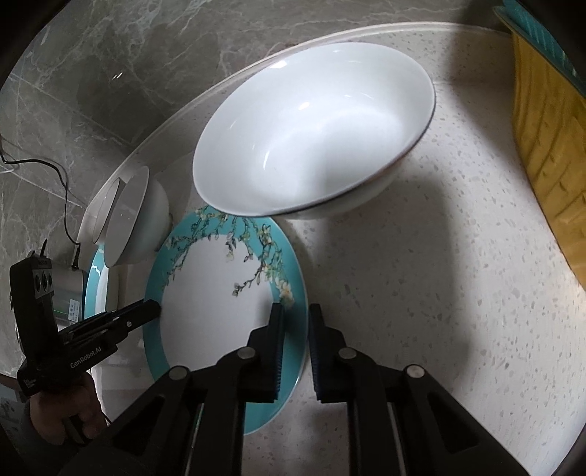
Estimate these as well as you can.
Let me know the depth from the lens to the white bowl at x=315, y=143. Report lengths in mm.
153 millimetres
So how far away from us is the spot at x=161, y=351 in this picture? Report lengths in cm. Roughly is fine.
17 centimetres
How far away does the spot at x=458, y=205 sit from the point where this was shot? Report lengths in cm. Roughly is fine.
10 centimetres
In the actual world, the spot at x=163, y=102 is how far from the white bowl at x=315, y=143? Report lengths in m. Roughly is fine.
0.21 metres
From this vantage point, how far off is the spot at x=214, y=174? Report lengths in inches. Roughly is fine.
5 inches
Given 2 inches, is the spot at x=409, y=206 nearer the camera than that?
no
